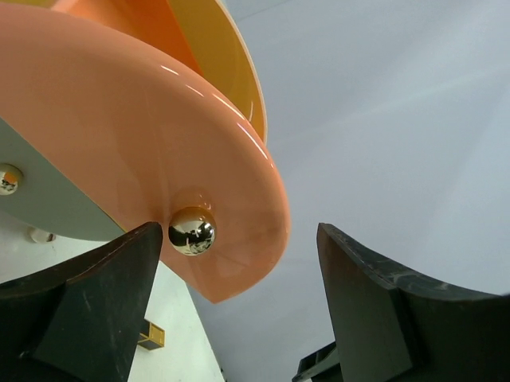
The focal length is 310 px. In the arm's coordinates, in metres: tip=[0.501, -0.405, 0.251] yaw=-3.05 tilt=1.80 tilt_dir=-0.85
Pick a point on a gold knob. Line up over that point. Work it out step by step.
Gold knob: at (192, 231)
Spot straight below the gripper: (237, 229)
Gap right in the image ≈ -0.010 m
Gap up in the image ≈ -0.008 m
Image right, in the arm's axes = (cos(yaw), sin(yaw)) = (cos(-3.05), sin(-3.05)) = (-0.996, -0.091)
Image up, in the arm's axes = (-sin(yaw), cos(yaw)) = (0.091, -0.996)
Move = gap right × image right + gap up × image up = -0.010 × (-0.996, -0.091) + (-0.008) × (0.091, -0.996) = (0.009, 0.009) m
New position = tip + move = (0.501, -0.405) + (0.009, 0.009) = (0.510, -0.396) m
Distance to move = √(0.009² + 0.009²) = 0.013 m
Lined up before the move (within 0.02 m)? 0.013 < 0.02, so yes
